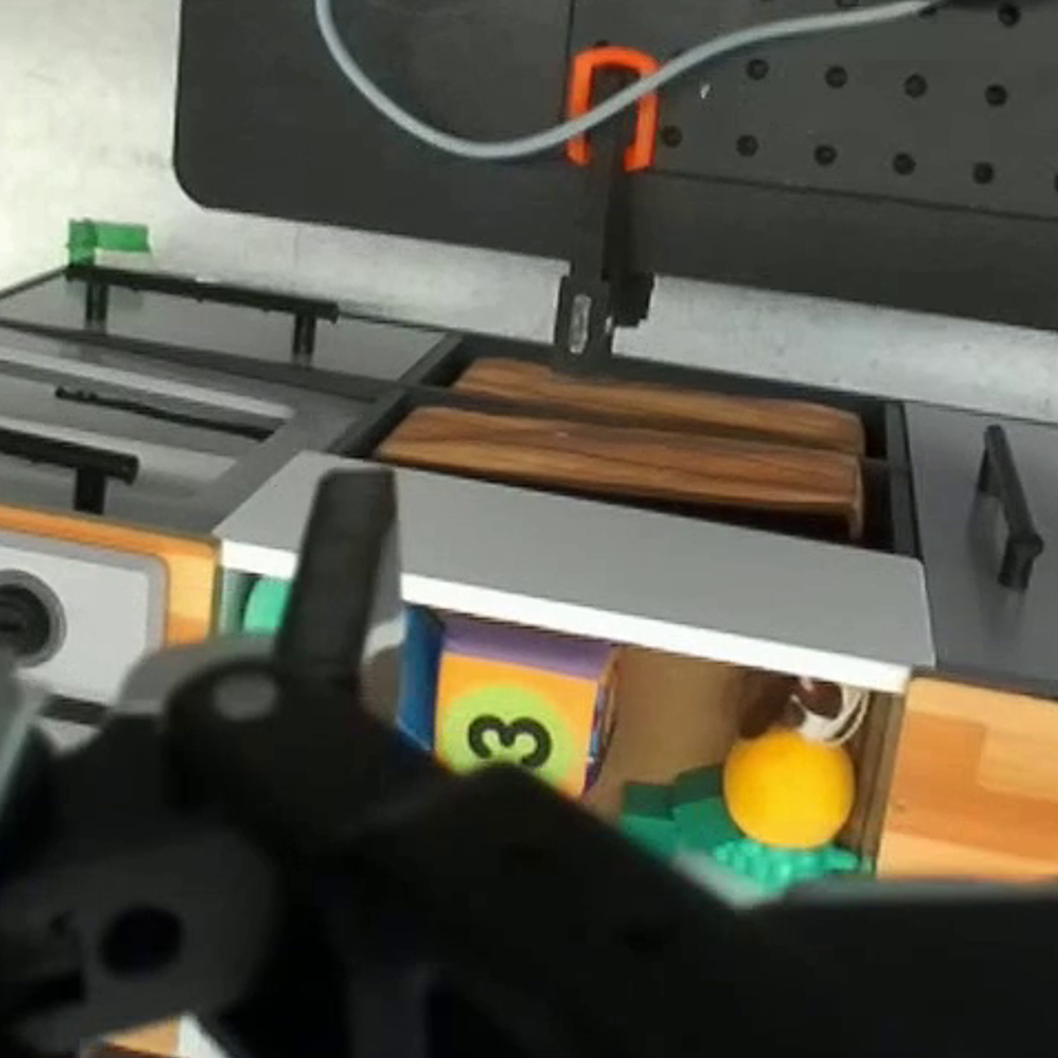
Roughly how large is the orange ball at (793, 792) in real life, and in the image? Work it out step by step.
Actual size ~ 6.0 cm
Edges: (724, 770), (848, 810)
Apparent size = sqrt((848 - 724)**2 + (810 - 770)**2) = 130 px
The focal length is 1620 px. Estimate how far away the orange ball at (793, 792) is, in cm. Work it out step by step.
Depth = focal length * actual size / apparent size = 1620 * 6.0 / 130 = 74.8 cm
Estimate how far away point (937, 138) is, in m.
0.538
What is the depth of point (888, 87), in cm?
53.8
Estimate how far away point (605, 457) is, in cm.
99.3
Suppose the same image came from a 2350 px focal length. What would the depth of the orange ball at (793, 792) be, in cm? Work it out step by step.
Depth = focal length * actual size / apparent size = 2350 * 6.0 / 130 = 108.5 cm
